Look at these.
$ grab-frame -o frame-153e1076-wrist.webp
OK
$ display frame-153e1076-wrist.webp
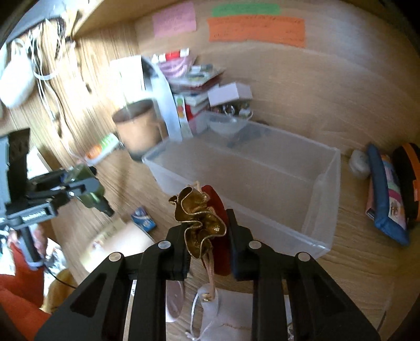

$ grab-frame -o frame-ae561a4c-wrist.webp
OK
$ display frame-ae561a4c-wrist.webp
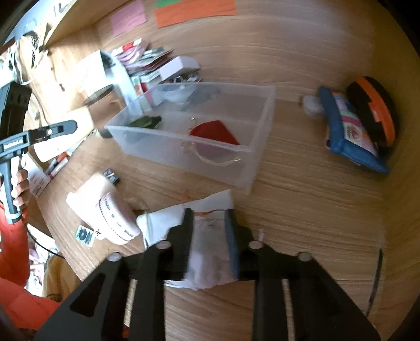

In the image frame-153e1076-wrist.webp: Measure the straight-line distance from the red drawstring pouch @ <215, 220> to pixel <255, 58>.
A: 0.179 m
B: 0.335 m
B: 0.335 m
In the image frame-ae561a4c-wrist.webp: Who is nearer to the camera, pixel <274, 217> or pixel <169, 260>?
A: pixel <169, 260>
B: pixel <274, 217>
A: pixel <169, 260>
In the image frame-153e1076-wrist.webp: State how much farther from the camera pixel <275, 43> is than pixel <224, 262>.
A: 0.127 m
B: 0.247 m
A: 0.127 m
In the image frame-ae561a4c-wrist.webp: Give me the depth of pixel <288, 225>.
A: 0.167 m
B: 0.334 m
A: 0.167 m
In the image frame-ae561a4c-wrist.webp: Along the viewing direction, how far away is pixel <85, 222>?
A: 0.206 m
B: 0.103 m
A: 0.206 m
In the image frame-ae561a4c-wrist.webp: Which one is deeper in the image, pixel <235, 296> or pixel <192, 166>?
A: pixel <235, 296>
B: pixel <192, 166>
B: pixel <192, 166>
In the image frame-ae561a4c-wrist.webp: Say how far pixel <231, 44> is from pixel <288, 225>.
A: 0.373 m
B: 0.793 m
A: 0.373 m
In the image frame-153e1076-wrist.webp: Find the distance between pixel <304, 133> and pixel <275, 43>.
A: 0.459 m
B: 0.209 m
B: 0.209 m
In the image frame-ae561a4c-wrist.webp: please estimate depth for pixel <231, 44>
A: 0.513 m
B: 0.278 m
B: 0.278 m
